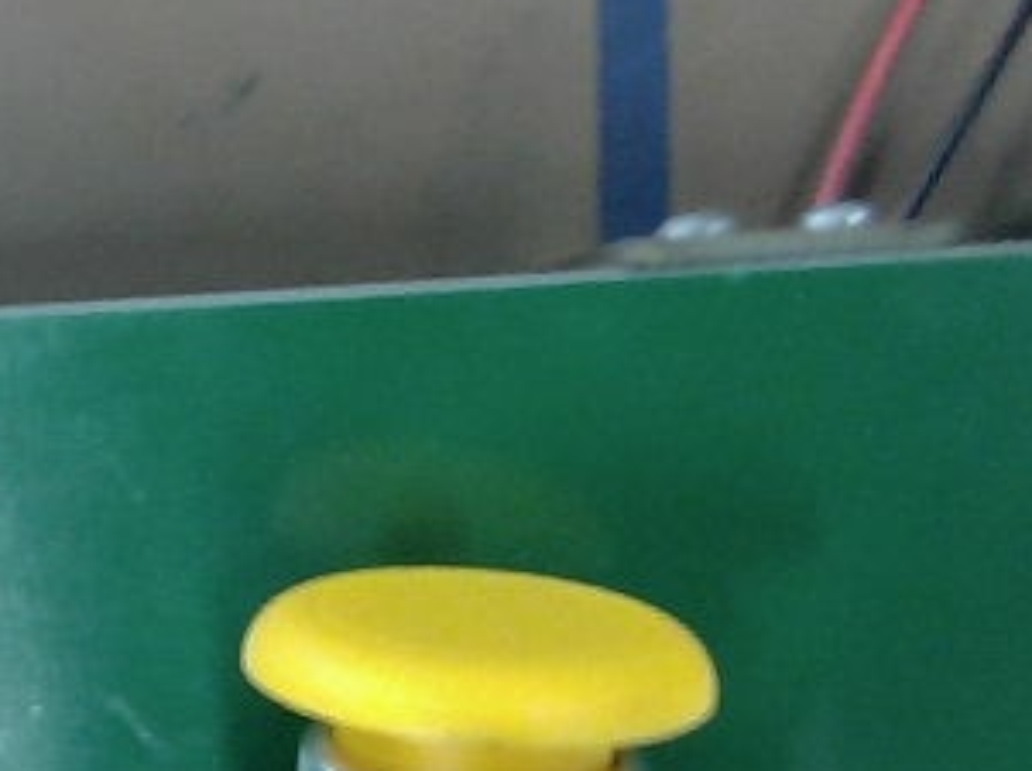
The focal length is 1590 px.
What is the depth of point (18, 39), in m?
0.23
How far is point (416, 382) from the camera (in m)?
0.16
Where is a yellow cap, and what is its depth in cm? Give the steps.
Position in the image: (468, 687)
Endpoints: (258, 687), (714, 687)
Size in pixels = 714 - 258 = 456 px
Physical size ≈ 4.1 cm
Depth = focal length * physical size / size in pixels = 1590 * 4.1 / 456 = 14.3 cm
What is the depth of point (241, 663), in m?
0.17
